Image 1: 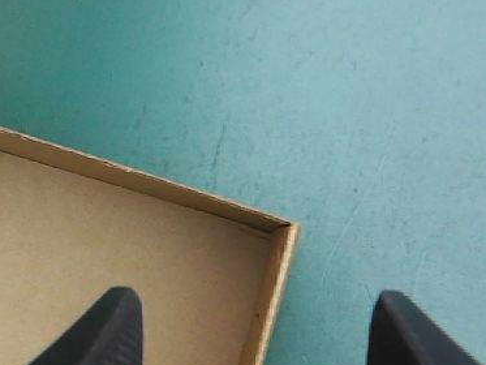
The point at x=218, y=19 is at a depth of 37.2 cm.
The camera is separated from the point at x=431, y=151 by 35.4 cm.
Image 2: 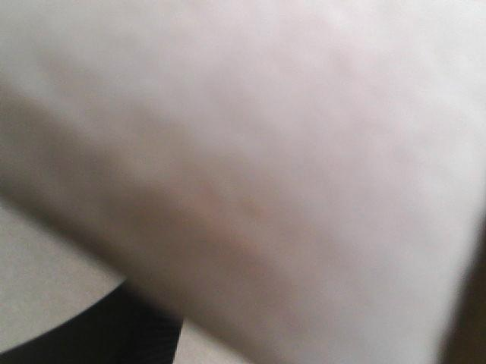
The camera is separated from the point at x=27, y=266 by 20.0 cm.
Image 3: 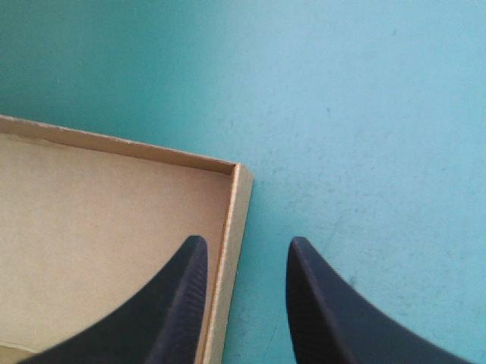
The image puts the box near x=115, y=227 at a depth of 33.1 cm.
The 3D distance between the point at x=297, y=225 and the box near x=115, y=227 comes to 15.9 cm.
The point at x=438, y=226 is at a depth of 30.8 cm.
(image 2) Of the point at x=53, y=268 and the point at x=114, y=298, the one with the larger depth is the point at x=53, y=268.
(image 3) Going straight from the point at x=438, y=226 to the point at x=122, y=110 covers 28.8 cm.
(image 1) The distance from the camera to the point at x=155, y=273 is 35.0 cm.
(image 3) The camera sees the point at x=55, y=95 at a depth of 34.8 cm.
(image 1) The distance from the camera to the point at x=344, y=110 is 36.0 cm.
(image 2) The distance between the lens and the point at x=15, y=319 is 19.7 cm.
